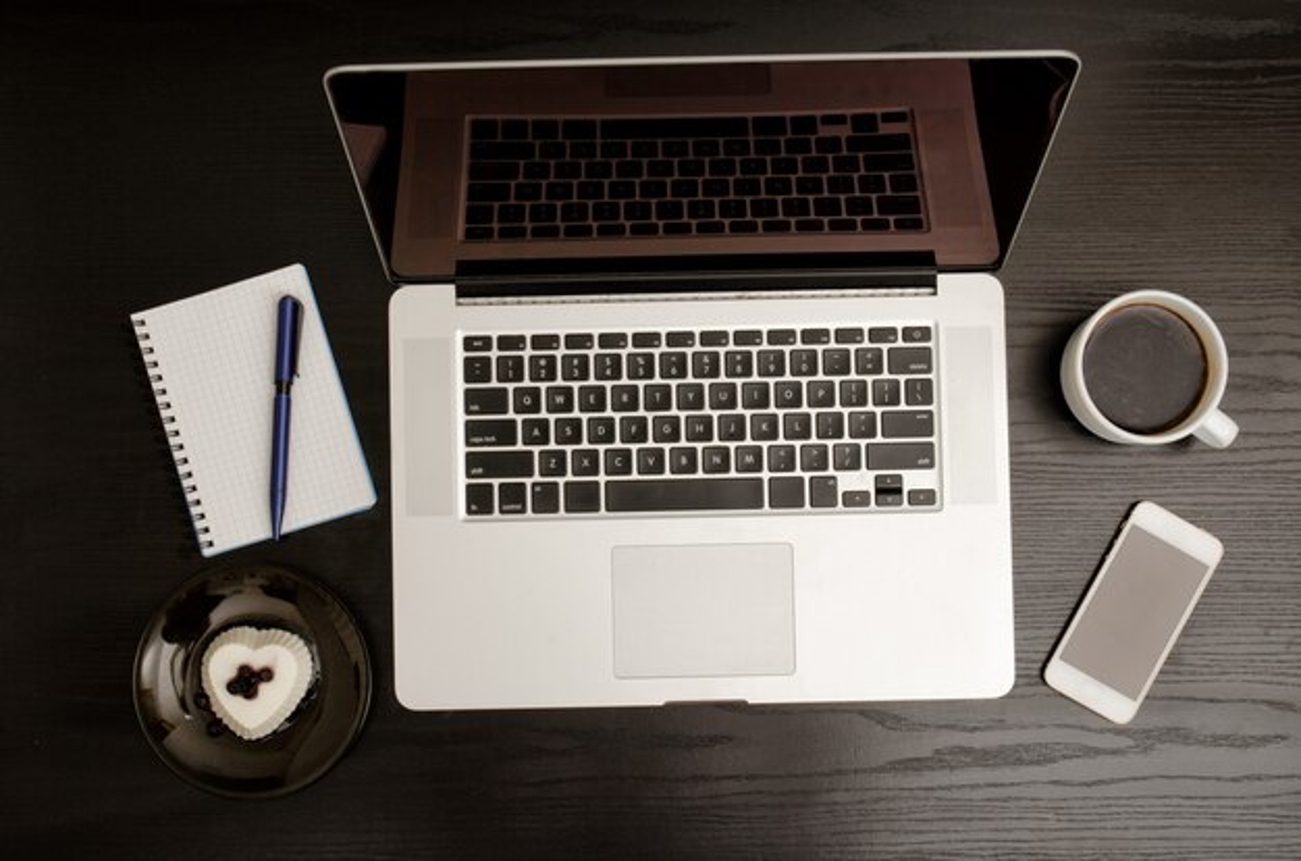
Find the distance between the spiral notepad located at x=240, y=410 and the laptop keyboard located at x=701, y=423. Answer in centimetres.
About 27.2 cm.
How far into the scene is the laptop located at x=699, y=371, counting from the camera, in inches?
About 36.3 in.
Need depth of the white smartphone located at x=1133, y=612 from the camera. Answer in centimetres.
About 92.1 cm.
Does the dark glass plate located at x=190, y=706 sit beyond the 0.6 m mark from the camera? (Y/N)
Y.
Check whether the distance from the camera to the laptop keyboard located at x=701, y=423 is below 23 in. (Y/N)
N.
